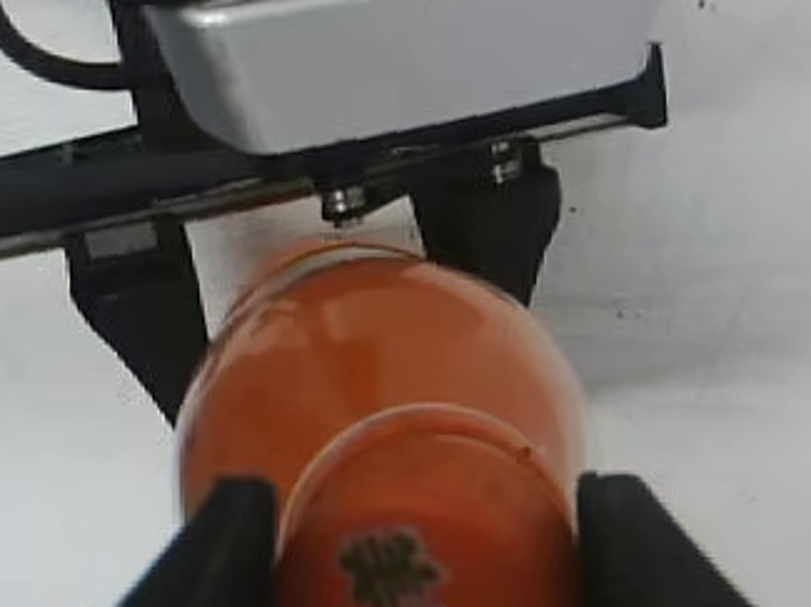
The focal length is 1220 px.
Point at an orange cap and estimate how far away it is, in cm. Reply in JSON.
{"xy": [427, 578], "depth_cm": 10.7}
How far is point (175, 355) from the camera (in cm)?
24.7
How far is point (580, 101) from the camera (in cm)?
25.9
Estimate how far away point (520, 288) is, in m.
0.272
